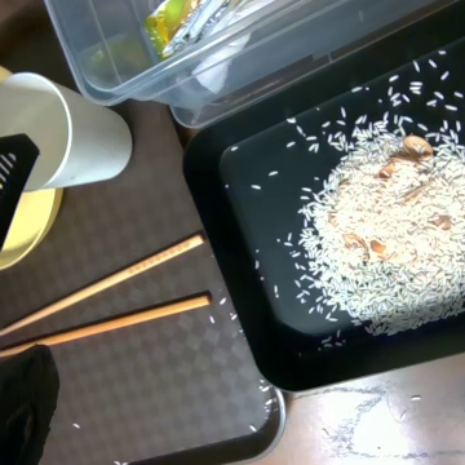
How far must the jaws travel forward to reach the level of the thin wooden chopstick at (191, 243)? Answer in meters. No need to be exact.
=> I'd say 0.22 m.
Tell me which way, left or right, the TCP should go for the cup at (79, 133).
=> Left!
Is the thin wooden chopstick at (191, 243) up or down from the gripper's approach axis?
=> It's down.
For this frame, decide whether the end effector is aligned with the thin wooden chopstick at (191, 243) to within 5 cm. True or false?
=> false
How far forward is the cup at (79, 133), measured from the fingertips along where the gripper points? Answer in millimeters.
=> 194 mm more.
